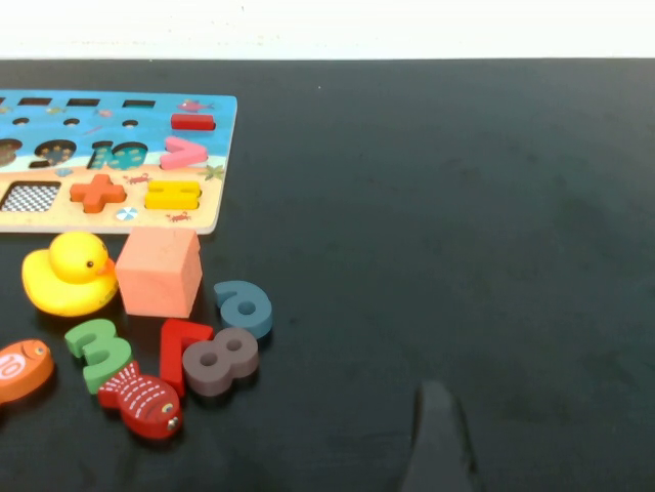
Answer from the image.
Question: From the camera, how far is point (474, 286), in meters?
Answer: 0.357 meters

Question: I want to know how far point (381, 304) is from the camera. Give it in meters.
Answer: 0.344 meters

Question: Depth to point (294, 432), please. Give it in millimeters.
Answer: 283 millimeters

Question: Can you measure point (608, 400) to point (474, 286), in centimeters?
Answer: 9.1 centimeters

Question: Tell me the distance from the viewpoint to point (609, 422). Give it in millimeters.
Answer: 293 millimeters

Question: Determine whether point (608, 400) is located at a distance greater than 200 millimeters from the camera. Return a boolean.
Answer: true

